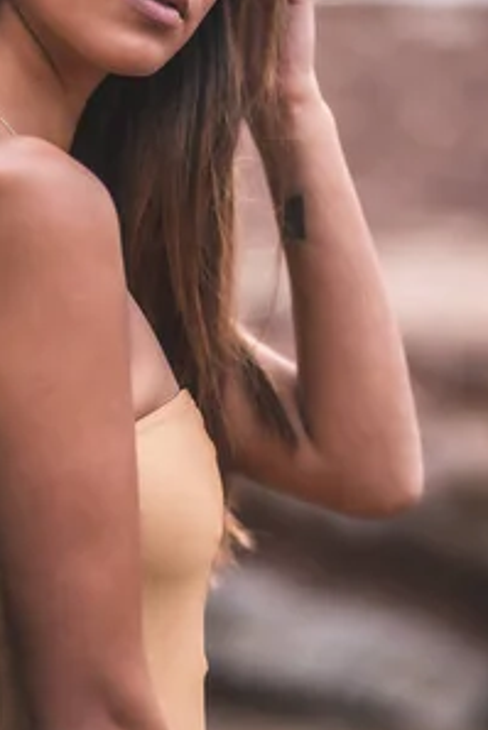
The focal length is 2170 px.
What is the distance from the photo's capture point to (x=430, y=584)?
4.67 meters

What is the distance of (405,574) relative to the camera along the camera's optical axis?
4.69 m

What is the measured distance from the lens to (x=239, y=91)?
1.46 metres

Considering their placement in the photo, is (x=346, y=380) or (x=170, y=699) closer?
(x=170, y=699)

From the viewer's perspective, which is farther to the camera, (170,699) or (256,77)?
(256,77)

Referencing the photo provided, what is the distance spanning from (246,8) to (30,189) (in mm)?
418

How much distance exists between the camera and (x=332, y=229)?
1.64 metres

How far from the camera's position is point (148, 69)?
1.31 metres

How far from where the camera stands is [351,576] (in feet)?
15.5

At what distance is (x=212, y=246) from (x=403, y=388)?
249mm

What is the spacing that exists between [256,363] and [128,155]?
0.22 m

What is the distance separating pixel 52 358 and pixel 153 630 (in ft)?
0.66

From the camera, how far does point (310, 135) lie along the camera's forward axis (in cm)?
167

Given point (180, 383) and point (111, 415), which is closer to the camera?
point (111, 415)

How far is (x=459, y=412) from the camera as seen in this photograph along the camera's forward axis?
15.8ft

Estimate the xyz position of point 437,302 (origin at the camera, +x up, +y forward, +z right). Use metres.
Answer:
(0.21, 7.23, 0.65)

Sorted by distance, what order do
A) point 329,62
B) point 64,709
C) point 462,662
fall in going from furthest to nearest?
1. point 329,62
2. point 462,662
3. point 64,709

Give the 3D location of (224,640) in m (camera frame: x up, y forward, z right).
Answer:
(-0.59, 4.67, -0.04)

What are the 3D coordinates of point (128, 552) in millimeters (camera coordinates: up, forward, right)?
(-102, 1190, -63)

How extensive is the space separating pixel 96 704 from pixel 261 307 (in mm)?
4408

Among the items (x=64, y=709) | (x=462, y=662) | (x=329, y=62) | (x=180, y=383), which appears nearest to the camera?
(x=64, y=709)

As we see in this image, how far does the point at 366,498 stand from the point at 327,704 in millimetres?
3032

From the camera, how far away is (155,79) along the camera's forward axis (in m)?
1.46
